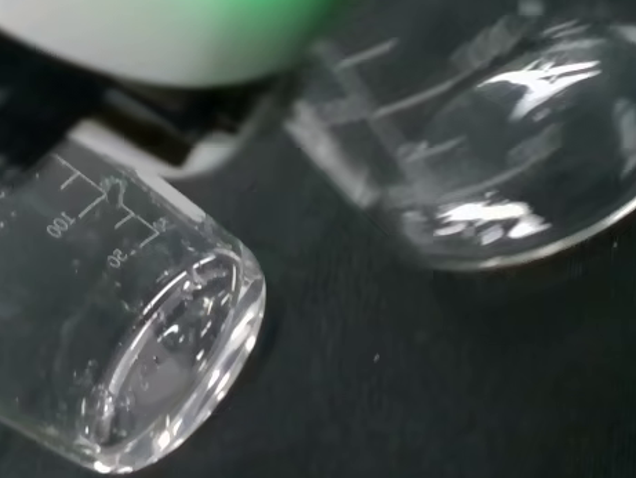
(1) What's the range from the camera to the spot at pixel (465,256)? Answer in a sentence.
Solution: The picture puts the spot at pixel (465,256) at a depth of 15.1 cm.
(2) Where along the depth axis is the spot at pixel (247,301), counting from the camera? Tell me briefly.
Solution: The spot at pixel (247,301) sits 19.6 cm from the camera.
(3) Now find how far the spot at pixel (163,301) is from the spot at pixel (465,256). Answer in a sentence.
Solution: The segment joining the spot at pixel (465,256) and the spot at pixel (163,301) has a length of 8.1 cm.
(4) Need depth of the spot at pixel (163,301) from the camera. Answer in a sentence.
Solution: The camera depth at the spot at pixel (163,301) is 20.0 cm.
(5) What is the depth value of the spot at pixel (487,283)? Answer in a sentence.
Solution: The camera is separated from the spot at pixel (487,283) by 14.5 cm.
